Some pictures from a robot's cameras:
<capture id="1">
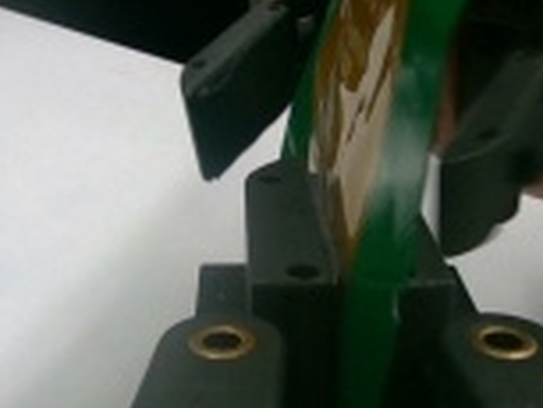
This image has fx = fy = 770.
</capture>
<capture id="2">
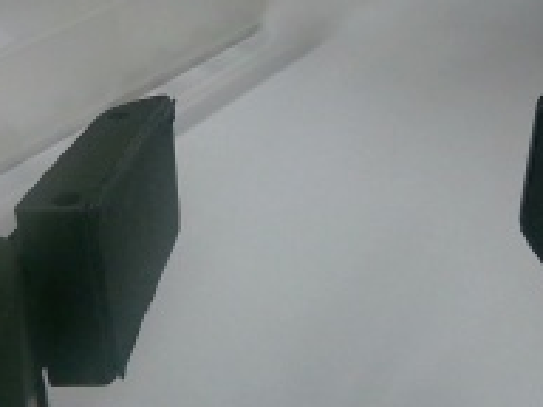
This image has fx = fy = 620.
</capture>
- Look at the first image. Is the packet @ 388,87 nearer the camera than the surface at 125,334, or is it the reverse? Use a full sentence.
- Between the packet @ 388,87 and the surface at 125,334, the lens is nearest to the packet @ 388,87.
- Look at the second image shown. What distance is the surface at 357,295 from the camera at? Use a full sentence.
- The surface at 357,295 appears at a camera distance of 20.6 cm.
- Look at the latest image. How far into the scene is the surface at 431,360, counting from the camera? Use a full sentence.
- The estimated depth of the surface at 431,360 from the camera is 19.1 cm.
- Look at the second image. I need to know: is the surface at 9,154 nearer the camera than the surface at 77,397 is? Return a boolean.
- False
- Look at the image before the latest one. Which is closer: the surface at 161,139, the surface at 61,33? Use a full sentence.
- From the camera's viewpoint, the closer of the surface at 161,139 and the surface at 61,33 is the surface at 161,139.
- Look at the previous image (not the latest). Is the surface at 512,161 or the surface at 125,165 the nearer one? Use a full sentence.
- Of the surface at 512,161 and the surface at 125,165, the lower depth value goes to the surface at 512,161.
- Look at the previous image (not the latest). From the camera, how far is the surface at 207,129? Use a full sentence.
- The distance between the lens and the surface at 207,129 is 20.2 cm.
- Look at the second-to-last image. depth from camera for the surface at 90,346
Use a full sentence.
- The depth of the surface at 90,346 is 31.2 cm.
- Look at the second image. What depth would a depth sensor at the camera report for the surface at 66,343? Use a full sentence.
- Seen from the camera, the surface at 66,343 lies at a depth of 8.1 cm.
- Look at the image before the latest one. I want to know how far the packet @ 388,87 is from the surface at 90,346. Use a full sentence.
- The vector from the packet @ 388,87 to the surface at 90,346 has a length of 25.4 cm.
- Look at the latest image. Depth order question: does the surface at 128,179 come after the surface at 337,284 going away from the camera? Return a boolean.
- False
